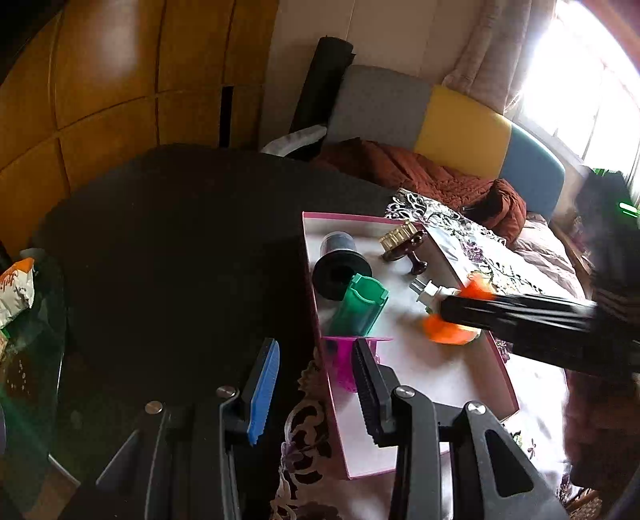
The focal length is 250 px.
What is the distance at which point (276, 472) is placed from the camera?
0.451 feet

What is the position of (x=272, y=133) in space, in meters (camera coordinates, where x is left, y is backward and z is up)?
(0.249, -1.249, 0.857)

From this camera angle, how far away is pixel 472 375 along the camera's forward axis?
0.207 meters

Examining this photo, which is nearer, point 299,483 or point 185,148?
point 299,483

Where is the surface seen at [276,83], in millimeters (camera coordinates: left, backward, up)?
(214, -1038, 1092)

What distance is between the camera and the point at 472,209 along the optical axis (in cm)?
61.9

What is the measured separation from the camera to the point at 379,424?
67 millimetres

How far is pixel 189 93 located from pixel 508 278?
3.726ft

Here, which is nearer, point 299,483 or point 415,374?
point 299,483

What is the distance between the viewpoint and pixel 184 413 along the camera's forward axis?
67 millimetres

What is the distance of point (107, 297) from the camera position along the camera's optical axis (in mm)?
211

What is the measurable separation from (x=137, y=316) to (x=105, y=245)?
0.162 m

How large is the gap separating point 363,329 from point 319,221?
0.554 feet

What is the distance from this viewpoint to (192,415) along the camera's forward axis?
6.7 cm

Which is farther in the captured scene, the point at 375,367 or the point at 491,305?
the point at 491,305

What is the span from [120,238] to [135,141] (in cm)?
56.6

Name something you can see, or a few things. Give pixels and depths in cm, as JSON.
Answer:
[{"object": "dark tabletop", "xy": [180, 239], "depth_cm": 29.0}, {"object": "orange block", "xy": [446, 329], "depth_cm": 15.9}, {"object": "tray", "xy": [498, 367], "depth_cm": 19.1}]

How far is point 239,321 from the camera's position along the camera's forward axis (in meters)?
0.222
